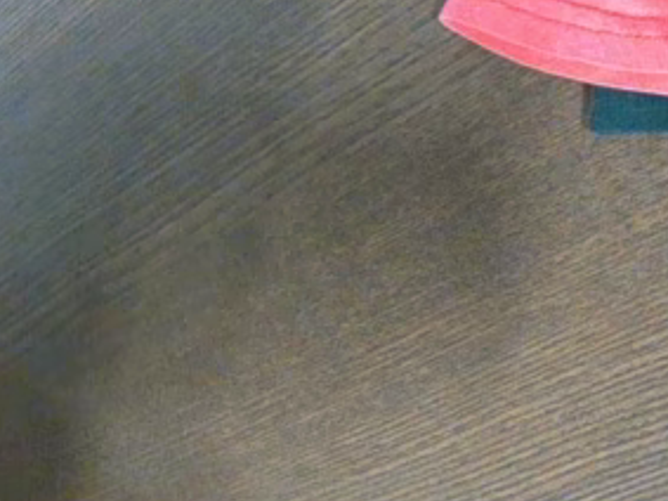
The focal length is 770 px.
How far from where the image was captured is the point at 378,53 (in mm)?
262

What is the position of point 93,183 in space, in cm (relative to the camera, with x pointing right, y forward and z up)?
(-9.3, 32.9, 2.6)

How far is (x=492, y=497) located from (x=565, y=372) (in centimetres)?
4.7

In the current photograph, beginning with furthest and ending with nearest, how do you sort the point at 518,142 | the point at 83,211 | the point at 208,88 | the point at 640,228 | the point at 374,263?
the point at 83,211
the point at 208,88
the point at 374,263
the point at 518,142
the point at 640,228

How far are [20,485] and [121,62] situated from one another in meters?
0.183

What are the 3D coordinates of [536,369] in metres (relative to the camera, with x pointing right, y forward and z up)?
(0.062, 0.227, -0.036)

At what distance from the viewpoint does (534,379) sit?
0.228 meters

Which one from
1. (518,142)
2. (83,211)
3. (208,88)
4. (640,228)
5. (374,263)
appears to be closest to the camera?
(640,228)

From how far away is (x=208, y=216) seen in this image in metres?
0.297

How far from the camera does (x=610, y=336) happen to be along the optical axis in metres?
0.216

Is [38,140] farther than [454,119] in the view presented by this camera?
Yes

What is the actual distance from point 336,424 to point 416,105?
0.111 m

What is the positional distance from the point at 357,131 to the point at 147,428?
0.469ft

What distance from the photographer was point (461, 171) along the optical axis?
24.4 cm

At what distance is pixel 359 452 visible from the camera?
0.259 m

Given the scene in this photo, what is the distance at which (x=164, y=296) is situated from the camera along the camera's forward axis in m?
0.308

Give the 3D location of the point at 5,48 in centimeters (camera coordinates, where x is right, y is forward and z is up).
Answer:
(-13.4, 35.8, 8.3)

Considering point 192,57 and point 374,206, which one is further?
point 192,57

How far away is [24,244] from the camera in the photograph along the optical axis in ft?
1.147

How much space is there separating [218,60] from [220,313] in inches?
3.62

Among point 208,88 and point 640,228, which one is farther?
point 208,88

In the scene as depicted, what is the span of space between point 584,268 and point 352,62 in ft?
0.347

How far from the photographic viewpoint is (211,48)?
0.299m
